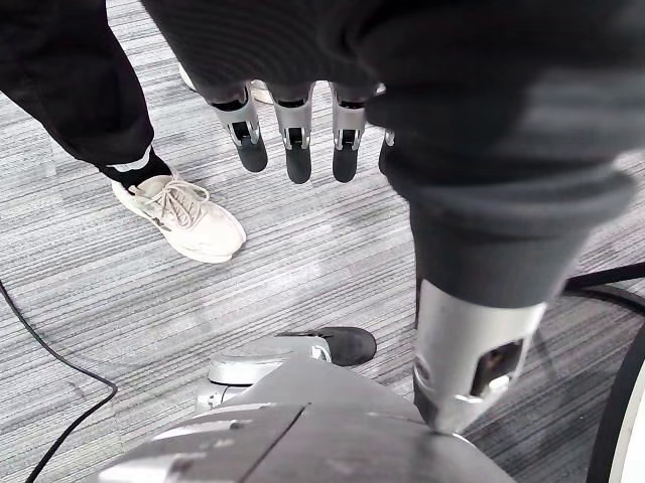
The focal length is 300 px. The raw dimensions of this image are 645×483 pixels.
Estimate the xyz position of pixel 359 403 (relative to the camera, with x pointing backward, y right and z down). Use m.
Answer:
(-0.178, 0.017, 0.089)

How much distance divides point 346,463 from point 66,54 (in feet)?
1.355

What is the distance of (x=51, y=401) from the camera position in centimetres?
49.3

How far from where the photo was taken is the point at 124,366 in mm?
519

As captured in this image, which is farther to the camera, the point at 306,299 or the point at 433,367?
the point at 306,299

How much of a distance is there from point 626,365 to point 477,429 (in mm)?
385

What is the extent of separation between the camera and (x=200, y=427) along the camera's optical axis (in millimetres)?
154

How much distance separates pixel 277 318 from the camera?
0.570 metres

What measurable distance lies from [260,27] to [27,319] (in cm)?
70.2

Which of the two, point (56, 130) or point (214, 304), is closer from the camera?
point (56, 130)

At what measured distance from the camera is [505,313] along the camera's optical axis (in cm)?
6.6

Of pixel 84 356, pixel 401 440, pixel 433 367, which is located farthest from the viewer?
pixel 84 356

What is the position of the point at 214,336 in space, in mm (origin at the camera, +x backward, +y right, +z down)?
(-548, -210, 155)

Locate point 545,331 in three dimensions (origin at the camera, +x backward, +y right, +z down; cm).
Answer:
(-62.9, 44.8, 16.8)

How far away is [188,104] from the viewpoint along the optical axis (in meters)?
0.661

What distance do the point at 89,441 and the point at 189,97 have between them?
67.6cm

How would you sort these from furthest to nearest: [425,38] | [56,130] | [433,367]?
[56,130]
[433,367]
[425,38]

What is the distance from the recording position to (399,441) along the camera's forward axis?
129 mm

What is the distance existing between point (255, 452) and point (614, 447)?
0.924 ft

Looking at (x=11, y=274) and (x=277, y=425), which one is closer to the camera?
(x=277, y=425)

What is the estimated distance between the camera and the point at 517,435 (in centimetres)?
56.7

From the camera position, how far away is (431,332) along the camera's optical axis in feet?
0.259
